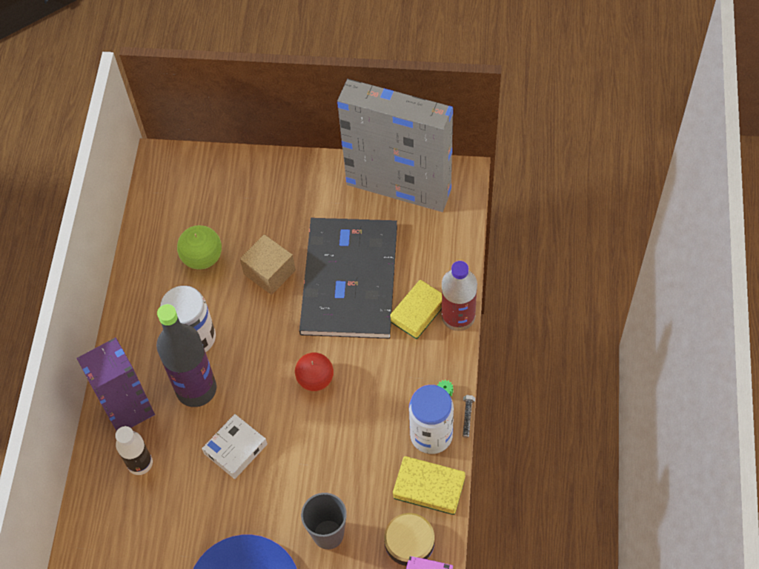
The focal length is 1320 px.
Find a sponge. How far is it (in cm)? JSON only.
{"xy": [429, 485], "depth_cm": 227.0}
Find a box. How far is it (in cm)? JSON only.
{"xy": [234, 446], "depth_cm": 232.0}
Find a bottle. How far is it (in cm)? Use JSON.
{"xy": [459, 297], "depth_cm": 233.0}
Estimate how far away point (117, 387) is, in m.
2.23
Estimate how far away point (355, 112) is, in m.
2.38
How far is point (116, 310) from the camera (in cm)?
249.0
